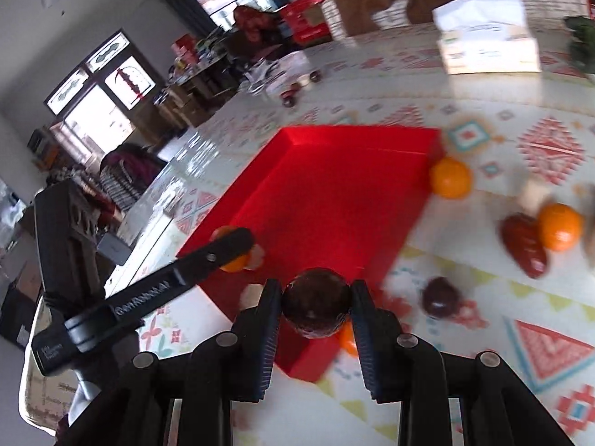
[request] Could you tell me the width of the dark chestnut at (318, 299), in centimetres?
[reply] 2.8 centimetres
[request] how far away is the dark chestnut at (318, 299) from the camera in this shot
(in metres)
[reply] 0.105 metres
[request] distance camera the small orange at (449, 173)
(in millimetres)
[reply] 202 millimetres
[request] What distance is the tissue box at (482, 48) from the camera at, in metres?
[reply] 0.268 metres
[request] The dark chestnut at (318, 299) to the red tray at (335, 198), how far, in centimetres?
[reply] 19.2 centimetres
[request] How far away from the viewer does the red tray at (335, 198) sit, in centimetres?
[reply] 28.9 centimetres
